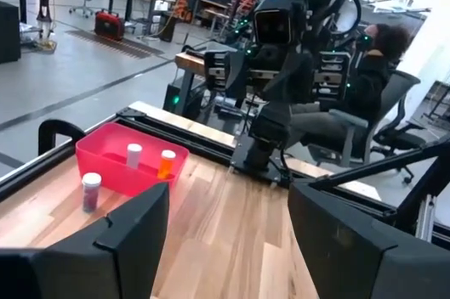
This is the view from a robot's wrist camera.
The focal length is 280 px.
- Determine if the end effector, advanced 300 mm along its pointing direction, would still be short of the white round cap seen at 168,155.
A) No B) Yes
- B) Yes
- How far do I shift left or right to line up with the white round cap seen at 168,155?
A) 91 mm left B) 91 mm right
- A) 91 mm left
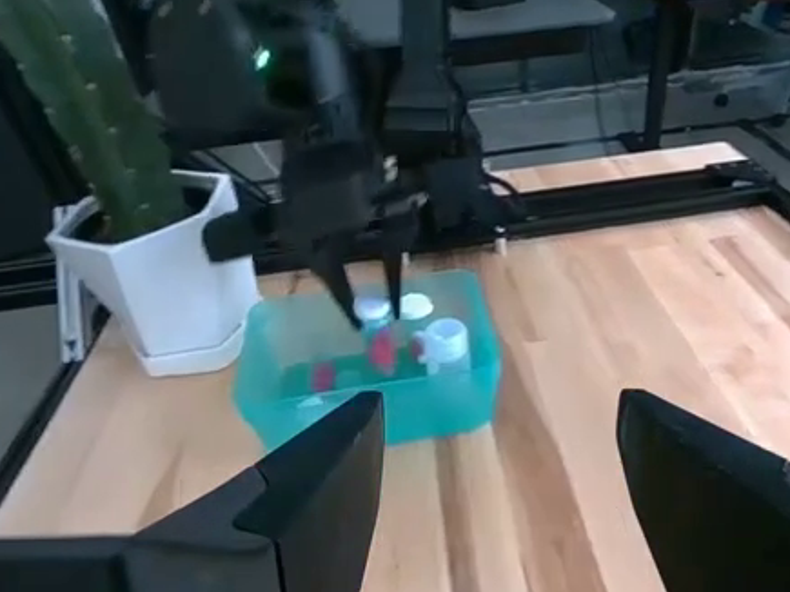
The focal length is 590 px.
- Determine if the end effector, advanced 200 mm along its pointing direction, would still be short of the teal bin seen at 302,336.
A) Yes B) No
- A) Yes
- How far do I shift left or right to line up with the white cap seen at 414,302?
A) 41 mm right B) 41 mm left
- B) 41 mm left
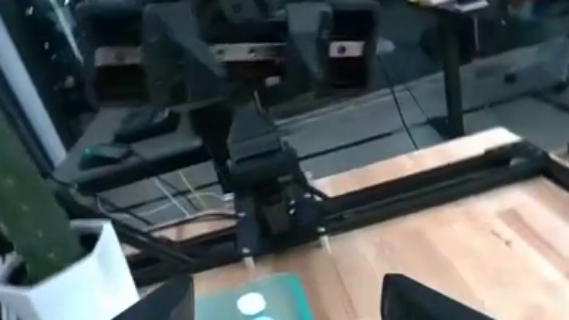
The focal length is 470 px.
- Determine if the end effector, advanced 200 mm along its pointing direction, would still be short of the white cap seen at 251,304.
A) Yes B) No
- A) Yes
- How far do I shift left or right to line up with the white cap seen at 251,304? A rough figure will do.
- 10 mm left
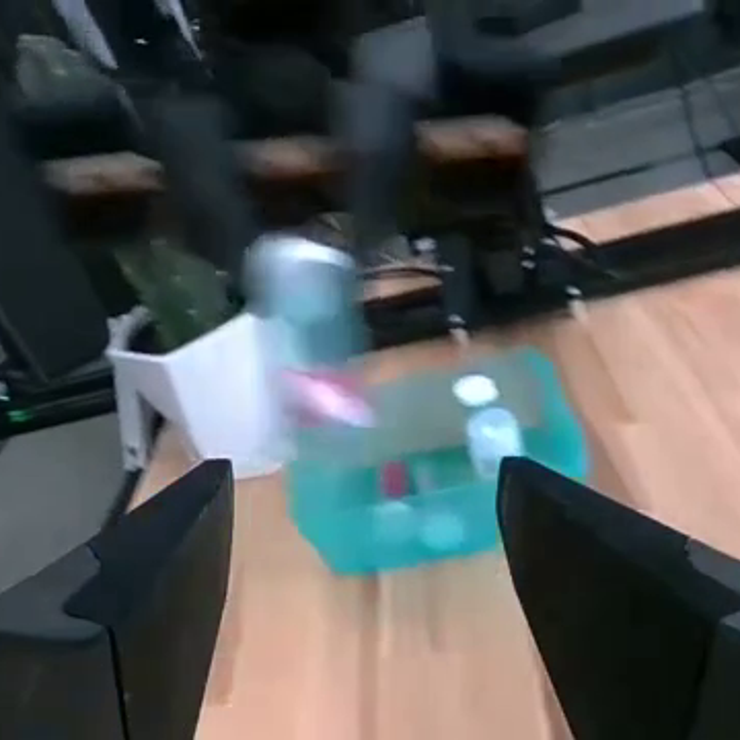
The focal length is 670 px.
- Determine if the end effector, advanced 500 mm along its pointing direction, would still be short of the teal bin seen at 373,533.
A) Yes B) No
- B) No
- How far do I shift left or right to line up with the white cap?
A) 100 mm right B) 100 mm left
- A) 100 mm right
